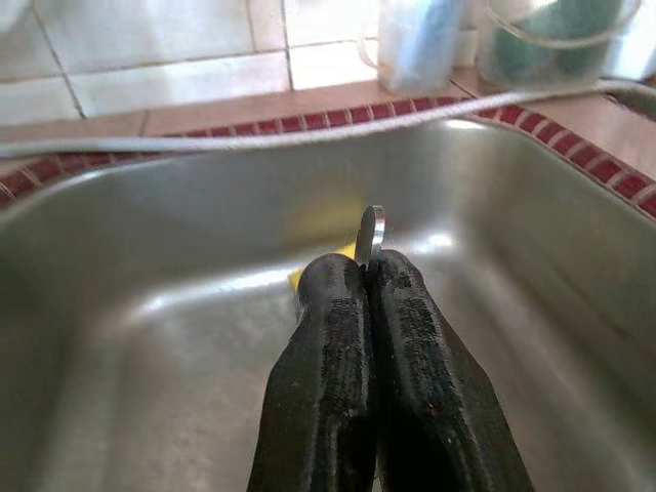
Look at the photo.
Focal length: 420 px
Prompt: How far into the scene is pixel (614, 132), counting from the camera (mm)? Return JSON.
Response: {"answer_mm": 294}

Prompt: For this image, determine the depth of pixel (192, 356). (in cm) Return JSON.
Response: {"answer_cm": 35.9}

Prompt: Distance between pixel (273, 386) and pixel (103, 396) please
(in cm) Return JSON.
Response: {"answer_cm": 32.0}

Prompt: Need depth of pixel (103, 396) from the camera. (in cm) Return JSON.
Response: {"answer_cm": 31.8}

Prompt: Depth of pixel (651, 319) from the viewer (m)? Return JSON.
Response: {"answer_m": 0.239}

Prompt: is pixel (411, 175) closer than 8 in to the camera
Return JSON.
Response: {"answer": false}

